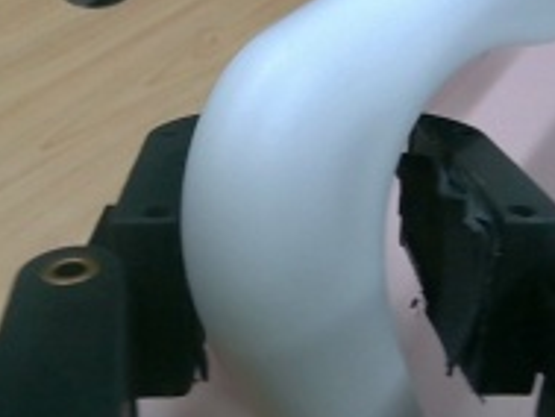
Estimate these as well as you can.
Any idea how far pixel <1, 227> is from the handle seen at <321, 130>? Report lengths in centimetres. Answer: approx. 26.8 cm
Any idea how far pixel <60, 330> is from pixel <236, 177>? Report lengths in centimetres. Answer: approx. 2.5 cm
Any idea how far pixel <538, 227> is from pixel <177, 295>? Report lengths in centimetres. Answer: approx. 4.6 cm
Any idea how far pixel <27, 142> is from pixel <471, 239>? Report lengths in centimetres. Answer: approx. 30.2 cm
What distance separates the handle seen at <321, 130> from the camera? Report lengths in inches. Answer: approx. 2.9 in
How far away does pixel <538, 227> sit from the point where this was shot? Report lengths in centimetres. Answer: approx. 7.8 cm
